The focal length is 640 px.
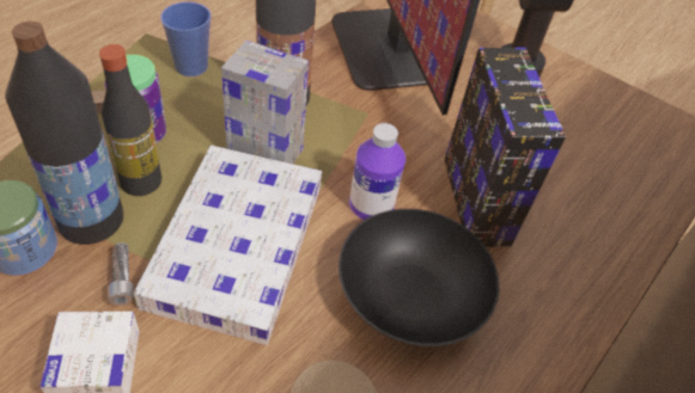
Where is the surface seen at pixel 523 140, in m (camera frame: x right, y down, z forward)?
(0.194, -0.063, 0.719)

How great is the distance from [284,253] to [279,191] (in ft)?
0.330

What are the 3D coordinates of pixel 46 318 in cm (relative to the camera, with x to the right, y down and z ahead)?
(-36.2, 14.7, 74.8)

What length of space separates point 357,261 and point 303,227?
0.269 feet

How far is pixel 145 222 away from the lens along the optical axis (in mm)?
849

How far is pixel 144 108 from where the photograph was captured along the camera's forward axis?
781 mm

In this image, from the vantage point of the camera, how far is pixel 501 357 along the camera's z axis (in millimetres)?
779

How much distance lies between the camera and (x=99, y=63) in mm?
2173

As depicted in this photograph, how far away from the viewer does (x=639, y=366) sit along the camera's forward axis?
0.675 meters

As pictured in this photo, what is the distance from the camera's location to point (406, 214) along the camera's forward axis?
845mm

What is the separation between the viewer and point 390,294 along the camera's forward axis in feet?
2.669

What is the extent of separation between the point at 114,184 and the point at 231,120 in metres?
0.183

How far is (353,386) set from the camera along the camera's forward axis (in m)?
0.733

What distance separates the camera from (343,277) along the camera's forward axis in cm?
77.9

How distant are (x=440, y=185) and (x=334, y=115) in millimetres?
208

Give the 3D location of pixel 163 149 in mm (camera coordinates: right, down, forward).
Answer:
(-277, -70, 936)
